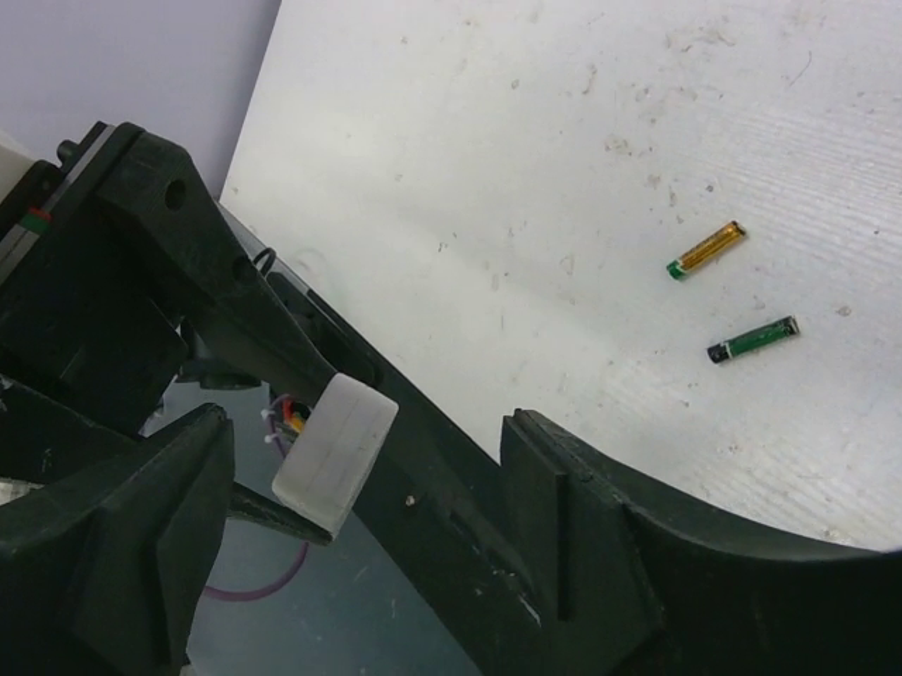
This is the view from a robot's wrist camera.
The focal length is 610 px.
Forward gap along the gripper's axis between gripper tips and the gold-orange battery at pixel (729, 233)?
170 mm.
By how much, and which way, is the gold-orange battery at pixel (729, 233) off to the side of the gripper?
Right by 192 mm.
